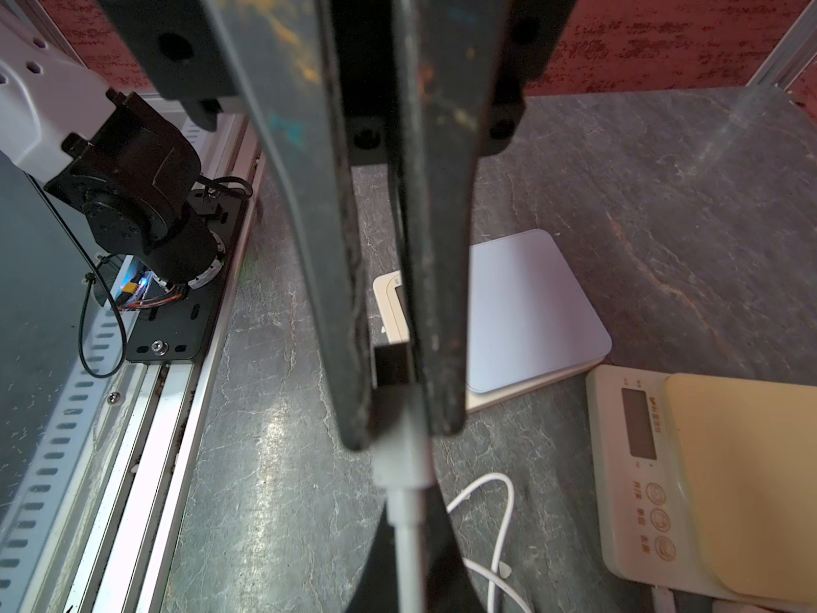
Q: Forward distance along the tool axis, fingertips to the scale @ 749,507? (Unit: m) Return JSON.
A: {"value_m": 0.081}
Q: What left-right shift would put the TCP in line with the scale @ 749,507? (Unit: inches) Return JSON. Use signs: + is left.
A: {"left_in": -8.7}
